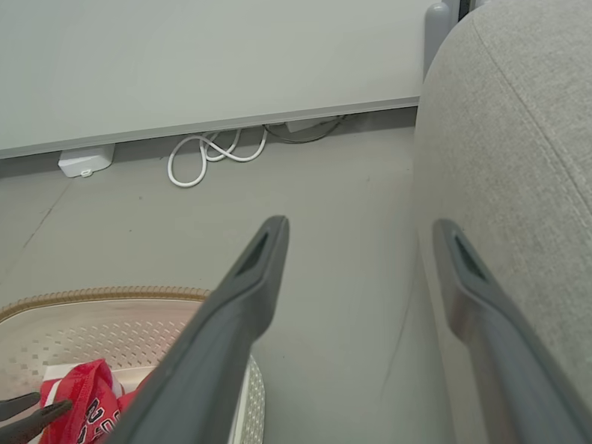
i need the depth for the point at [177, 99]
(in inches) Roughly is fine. 27 inches.
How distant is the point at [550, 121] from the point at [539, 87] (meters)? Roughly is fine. 0.03 meters.
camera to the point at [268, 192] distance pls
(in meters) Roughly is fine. 0.68 meters.
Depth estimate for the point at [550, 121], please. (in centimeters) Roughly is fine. 16 centimeters.
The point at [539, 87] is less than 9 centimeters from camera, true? No.
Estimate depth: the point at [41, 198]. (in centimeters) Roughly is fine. 80 centimeters.
